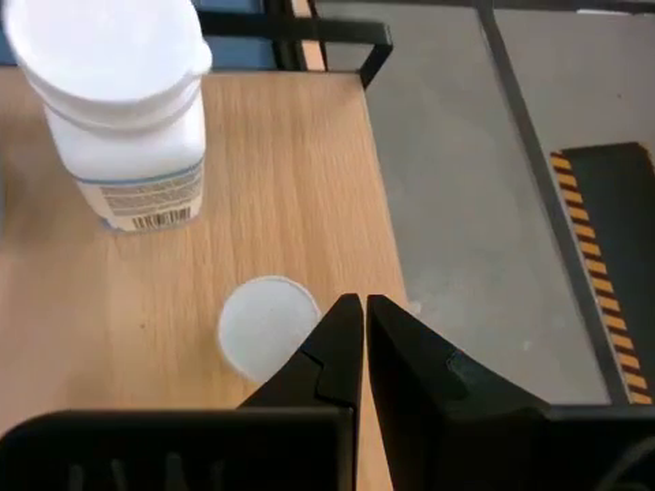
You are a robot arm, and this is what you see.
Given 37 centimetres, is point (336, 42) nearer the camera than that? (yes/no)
Yes.

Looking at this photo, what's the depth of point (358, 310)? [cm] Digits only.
9.5

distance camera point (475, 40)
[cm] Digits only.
158.4

